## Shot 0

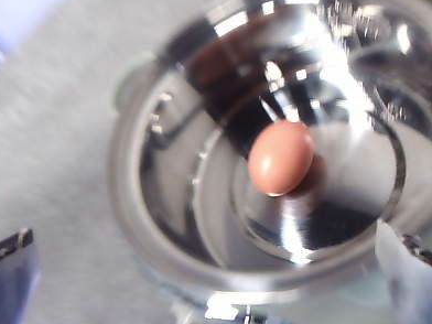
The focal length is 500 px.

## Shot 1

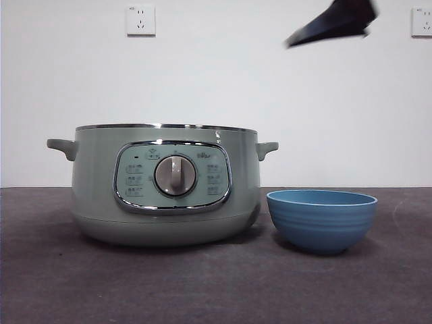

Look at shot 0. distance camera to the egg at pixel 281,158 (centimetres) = 33.9
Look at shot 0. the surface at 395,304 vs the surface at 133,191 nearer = surface at 395,304
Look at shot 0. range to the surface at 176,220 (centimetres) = 34.3
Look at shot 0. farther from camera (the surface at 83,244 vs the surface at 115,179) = surface at 83,244
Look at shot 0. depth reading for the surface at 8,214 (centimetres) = 56.7
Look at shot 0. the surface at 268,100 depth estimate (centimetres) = 39.0
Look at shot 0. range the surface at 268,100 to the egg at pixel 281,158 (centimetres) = 6.9
